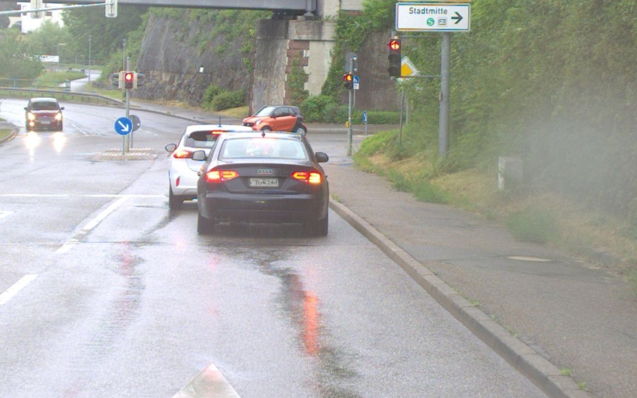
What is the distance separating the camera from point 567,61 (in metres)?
30.0

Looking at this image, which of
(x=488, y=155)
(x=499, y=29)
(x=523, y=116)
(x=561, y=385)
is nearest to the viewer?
(x=561, y=385)

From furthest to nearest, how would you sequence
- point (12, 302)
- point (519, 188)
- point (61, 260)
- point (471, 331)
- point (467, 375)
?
1. point (519, 188)
2. point (61, 260)
3. point (12, 302)
4. point (471, 331)
5. point (467, 375)

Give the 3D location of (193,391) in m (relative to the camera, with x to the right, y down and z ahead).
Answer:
(-0.74, 1.14, 11.18)

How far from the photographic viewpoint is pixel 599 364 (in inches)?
463

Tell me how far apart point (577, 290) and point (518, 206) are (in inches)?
495

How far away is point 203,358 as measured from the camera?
12516 millimetres

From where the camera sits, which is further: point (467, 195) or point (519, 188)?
point (467, 195)

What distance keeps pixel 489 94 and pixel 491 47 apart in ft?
13.0

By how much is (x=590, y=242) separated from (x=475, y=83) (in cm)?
2149

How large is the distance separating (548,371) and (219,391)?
6.73 ft

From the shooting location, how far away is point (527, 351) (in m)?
12.5

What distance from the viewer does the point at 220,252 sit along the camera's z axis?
21.9 m

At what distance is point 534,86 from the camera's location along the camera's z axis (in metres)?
32.9

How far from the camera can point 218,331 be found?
14.2 meters

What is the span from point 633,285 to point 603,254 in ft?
10.3

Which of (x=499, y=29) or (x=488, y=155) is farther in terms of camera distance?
(x=499, y=29)

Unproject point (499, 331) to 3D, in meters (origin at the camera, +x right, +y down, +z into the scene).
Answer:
(1.31, 0.95, 13.64)

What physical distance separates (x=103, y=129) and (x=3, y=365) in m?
48.3

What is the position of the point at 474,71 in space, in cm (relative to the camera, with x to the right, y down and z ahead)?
(366, -297, 4412)

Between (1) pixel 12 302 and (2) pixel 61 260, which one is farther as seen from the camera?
(2) pixel 61 260

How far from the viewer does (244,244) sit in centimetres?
2463

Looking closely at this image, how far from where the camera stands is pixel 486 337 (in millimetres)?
13709
